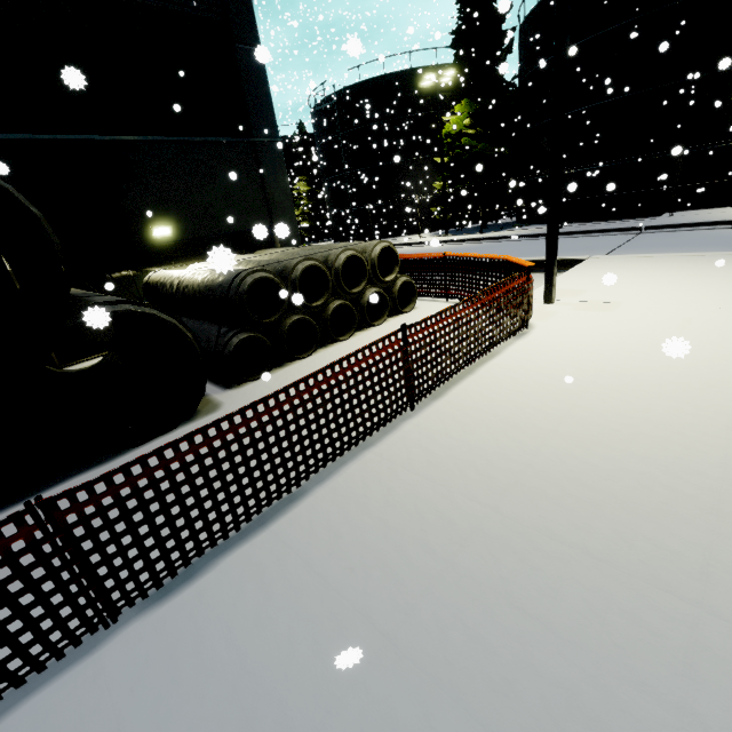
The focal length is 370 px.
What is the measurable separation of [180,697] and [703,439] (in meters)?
4.45

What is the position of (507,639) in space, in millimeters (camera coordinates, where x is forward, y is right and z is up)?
(2068, 798, -1548)

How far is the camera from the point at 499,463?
3.44 metres

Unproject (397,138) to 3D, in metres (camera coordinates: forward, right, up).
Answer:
(30.52, 2.62, 18.93)

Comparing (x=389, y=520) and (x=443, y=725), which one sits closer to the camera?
(x=443, y=725)

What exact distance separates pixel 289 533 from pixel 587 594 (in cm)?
213

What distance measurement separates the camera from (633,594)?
2189 mm

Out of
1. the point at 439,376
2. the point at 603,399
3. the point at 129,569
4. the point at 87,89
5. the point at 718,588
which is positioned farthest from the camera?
the point at 87,89

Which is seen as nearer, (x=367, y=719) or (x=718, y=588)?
(x=367, y=719)

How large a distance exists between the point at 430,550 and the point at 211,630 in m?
1.55

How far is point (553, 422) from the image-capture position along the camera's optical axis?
389 centimetres

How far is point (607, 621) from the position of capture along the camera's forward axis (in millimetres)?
2078

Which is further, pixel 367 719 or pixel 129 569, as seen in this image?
pixel 129 569

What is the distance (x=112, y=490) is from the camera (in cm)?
237

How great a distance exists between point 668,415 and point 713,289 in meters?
5.34

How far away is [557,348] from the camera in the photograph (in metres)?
5.61

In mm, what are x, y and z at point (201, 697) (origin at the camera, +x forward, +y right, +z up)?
(2029, -910, -1836)

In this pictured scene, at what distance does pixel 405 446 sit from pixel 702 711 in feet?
8.45

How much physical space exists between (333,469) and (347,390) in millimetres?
809

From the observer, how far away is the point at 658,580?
7.35 ft

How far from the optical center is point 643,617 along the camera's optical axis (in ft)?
6.81

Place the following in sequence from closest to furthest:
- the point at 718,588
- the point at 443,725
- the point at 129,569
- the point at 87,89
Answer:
the point at 443,725, the point at 718,588, the point at 129,569, the point at 87,89

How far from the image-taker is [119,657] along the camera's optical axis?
2.29 metres
